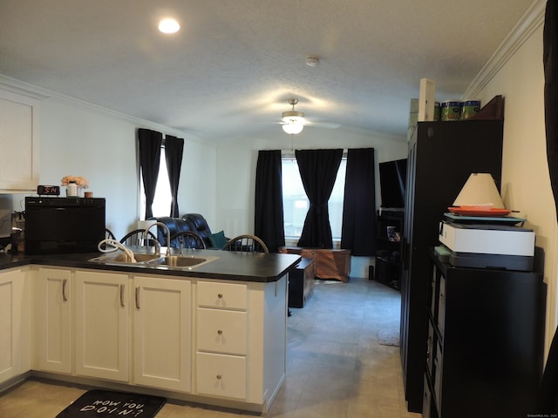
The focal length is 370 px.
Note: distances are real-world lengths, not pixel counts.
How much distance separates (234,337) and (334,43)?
2115mm

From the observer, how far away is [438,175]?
2283 mm

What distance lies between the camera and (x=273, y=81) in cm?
380

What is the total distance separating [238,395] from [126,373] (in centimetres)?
80

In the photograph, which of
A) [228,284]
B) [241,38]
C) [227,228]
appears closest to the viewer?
[228,284]

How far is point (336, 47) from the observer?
2.70 meters

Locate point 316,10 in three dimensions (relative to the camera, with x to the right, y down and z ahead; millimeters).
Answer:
(223, -1194, 2211)

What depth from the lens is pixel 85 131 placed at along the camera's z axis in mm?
3965

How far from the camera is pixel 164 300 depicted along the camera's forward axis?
2.37 m

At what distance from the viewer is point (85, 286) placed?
2506mm

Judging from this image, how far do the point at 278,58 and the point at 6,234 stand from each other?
276cm

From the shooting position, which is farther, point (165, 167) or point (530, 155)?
point (165, 167)

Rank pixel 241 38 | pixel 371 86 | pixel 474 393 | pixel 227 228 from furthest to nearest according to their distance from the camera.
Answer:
1. pixel 227 228
2. pixel 371 86
3. pixel 241 38
4. pixel 474 393

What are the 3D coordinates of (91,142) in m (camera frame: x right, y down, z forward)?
(-2.07, -0.73, 4.04)

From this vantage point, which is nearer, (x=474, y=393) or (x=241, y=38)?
(x=474, y=393)

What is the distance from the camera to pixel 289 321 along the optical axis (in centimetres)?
404

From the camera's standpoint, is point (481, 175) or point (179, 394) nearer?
point (481, 175)

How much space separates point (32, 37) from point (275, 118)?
3673 mm

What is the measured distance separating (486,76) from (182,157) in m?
4.39

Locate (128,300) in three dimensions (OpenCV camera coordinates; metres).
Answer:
(-1.00, 0.61, 2.44)

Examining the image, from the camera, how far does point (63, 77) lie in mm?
3162

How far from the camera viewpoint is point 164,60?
3066 millimetres

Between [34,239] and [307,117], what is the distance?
398 centimetres
